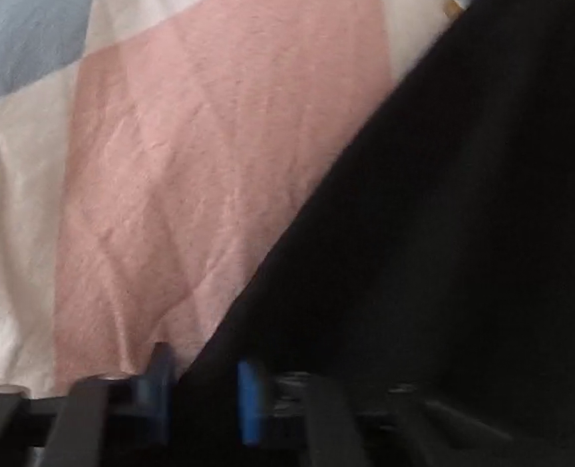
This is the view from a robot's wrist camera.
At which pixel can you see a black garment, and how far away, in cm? (515, 183), 15 centimeters
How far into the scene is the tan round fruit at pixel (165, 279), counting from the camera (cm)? Can't see any tan round fruit.
